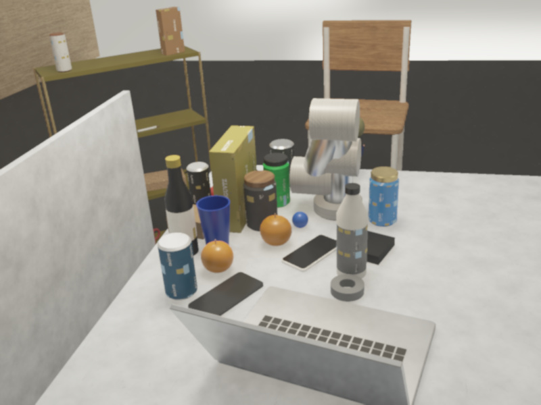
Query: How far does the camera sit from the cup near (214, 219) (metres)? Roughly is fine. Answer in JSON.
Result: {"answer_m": 1.2}
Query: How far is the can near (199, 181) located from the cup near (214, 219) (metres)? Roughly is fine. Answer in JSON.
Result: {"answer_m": 0.2}
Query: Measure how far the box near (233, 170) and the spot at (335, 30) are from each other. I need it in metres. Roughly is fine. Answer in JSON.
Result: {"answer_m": 1.7}
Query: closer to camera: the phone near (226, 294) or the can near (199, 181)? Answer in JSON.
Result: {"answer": "phone"}
